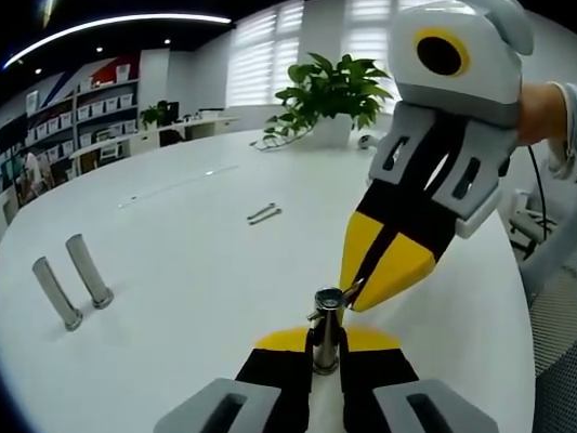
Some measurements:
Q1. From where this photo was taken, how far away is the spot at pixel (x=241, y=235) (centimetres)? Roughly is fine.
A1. I'd say 26 cm.

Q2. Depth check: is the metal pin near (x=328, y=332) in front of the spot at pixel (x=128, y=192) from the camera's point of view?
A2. yes

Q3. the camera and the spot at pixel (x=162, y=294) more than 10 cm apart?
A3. yes

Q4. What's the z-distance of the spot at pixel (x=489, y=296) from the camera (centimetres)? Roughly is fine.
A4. That's 15 cm.

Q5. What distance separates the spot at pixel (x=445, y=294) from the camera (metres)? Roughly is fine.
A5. About 0.16 m from the camera.

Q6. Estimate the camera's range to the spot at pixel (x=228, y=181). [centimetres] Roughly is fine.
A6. It's about 43 cm away.

